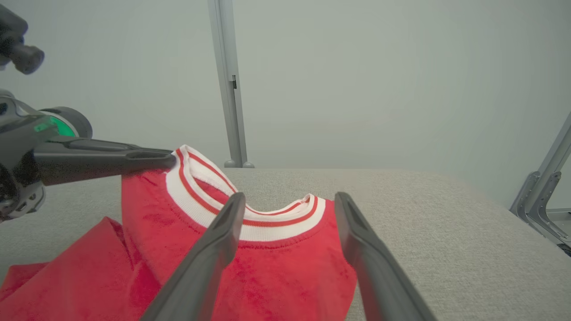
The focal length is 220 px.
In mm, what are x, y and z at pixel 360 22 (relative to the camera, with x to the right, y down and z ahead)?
(186, -389, 535)

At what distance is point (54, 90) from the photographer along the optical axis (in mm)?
651

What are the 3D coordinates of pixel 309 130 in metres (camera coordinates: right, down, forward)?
(0.072, -0.148, 0.673)

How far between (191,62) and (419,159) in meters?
0.748

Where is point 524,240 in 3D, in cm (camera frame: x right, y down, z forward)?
(28.7, 7.5, 25.0)

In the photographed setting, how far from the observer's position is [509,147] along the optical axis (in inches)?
26.01

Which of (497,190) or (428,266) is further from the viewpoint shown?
(497,190)

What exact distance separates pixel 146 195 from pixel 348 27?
0.604 metres

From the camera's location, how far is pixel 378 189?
344 mm

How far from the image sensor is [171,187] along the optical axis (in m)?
0.167

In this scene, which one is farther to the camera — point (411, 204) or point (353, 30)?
point (353, 30)

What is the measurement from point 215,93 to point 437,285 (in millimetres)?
665

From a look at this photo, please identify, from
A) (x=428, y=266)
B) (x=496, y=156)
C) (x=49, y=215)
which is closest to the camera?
(x=428, y=266)

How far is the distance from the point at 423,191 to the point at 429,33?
1.490 ft

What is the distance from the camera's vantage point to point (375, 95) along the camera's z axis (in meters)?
0.614

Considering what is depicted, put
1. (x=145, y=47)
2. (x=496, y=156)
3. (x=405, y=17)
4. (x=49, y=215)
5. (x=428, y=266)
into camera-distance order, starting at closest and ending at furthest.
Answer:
(x=428, y=266)
(x=49, y=215)
(x=405, y=17)
(x=145, y=47)
(x=496, y=156)

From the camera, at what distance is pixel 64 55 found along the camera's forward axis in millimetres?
604

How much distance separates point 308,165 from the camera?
73.0cm

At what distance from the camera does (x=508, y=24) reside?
511 millimetres

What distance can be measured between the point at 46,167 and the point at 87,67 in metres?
0.730

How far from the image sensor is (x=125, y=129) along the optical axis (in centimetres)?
70.8

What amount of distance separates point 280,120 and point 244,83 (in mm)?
144

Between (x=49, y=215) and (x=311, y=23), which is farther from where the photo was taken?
(x=311, y=23)
